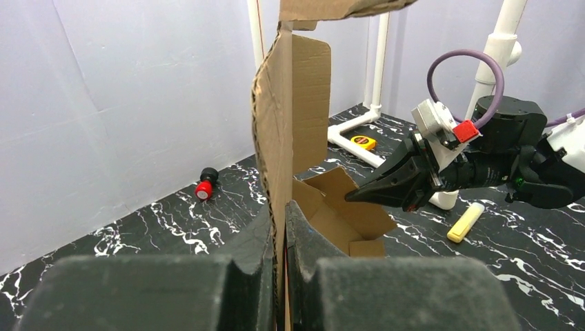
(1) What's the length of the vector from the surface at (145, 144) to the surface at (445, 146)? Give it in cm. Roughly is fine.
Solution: Roughly 56 cm.
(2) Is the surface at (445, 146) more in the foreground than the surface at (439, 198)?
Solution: Yes.
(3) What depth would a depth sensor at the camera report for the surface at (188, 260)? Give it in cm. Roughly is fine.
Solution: Close to 3 cm.
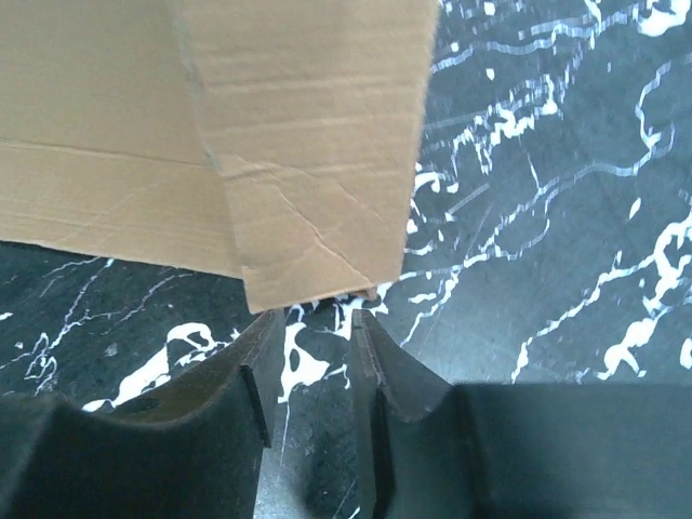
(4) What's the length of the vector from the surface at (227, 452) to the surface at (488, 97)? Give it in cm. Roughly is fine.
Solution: Roughly 23 cm.
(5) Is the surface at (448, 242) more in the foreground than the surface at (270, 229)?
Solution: No.
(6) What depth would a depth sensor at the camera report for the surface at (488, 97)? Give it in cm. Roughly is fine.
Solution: Close to 25 cm.
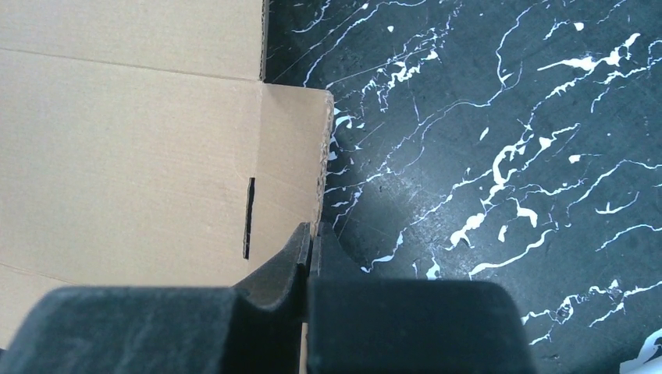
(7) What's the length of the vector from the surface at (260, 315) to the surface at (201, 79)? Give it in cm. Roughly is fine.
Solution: Roughly 22 cm.
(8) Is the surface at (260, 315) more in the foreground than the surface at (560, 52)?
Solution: Yes.
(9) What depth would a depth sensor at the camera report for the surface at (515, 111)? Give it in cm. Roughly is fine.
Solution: Close to 23 cm.
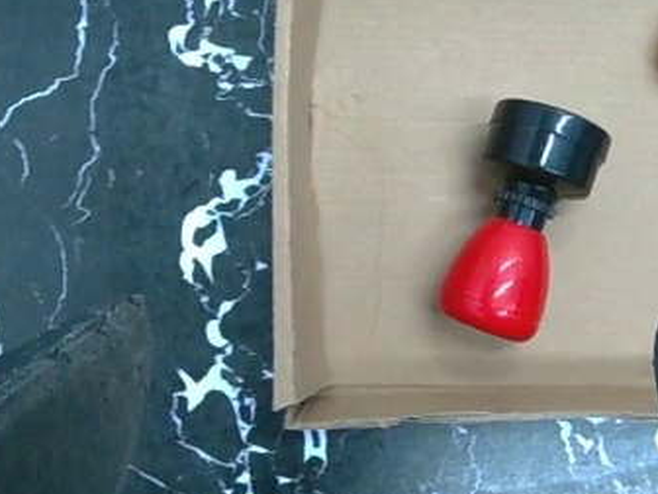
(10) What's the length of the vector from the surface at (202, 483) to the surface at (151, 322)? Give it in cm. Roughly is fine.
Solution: Roughly 6 cm.
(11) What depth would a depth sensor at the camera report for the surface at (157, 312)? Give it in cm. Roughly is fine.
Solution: Close to 31 cm.
